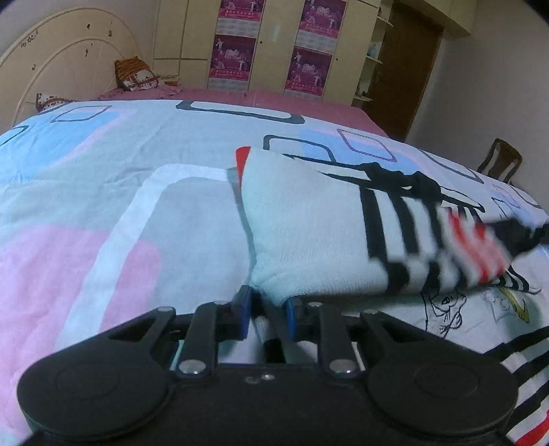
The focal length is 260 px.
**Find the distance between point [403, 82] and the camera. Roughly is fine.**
210 centimetres

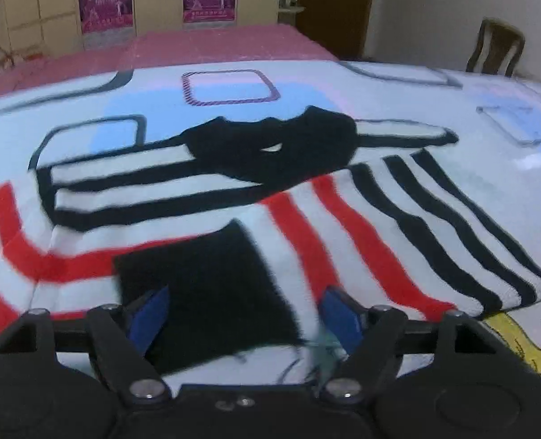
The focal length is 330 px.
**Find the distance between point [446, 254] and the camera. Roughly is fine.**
17 centimetres

